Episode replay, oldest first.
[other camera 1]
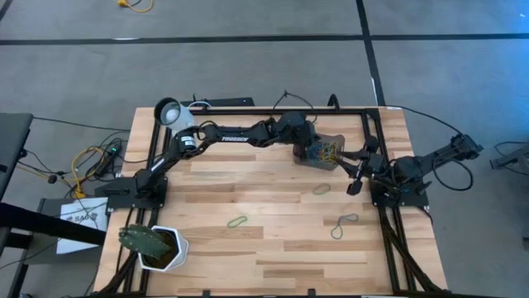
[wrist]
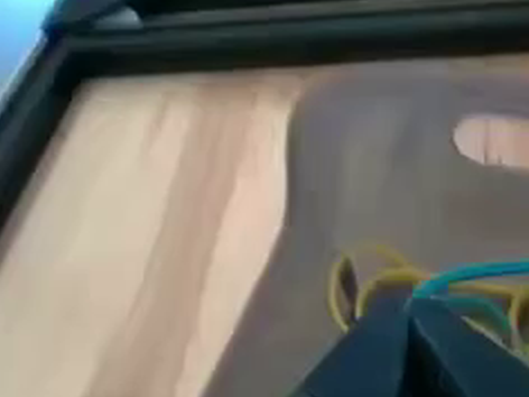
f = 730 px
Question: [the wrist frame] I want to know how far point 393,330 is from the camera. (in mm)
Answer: 92 millimetres

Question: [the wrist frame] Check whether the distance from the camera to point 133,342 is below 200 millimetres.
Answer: no

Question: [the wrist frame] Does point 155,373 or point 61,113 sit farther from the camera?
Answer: point 61,113

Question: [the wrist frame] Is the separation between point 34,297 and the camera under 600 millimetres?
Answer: yes

